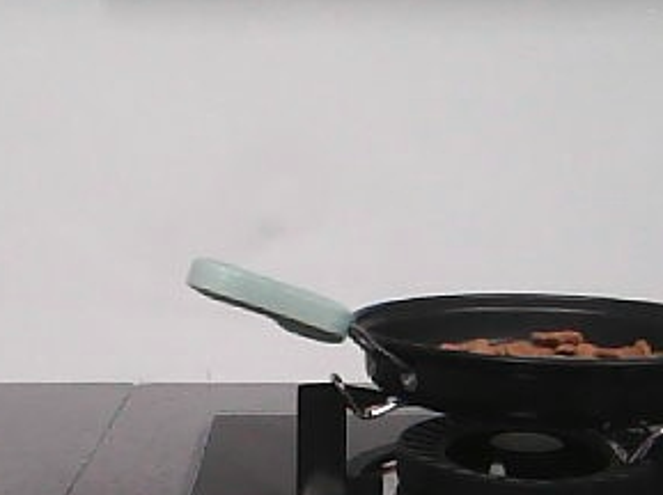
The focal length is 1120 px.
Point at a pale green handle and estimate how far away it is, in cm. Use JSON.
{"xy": [269, 299], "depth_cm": 39.7}
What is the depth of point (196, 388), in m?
0.74
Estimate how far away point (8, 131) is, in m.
0.71
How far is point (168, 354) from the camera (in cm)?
75.5
